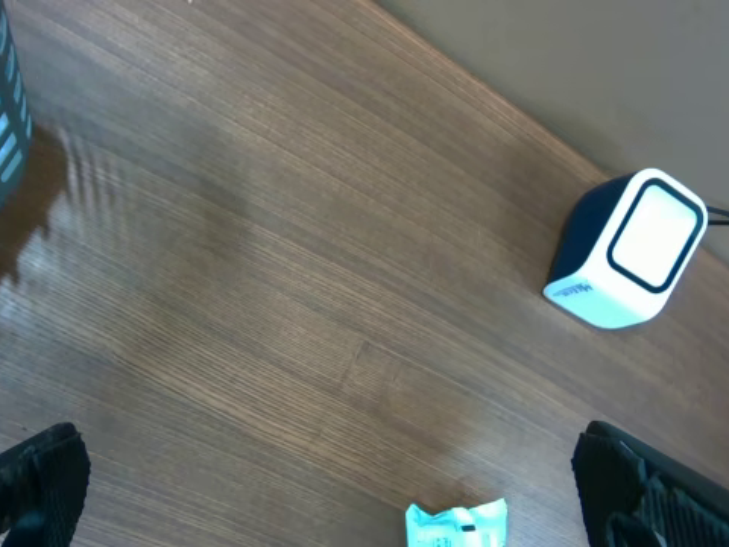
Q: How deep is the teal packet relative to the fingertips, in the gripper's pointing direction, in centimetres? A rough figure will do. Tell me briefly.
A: Close to 19 cm.
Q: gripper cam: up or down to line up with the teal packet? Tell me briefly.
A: Down, in the camera frame.
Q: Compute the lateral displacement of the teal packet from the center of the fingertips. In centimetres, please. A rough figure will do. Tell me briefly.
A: 10 cm to the right.
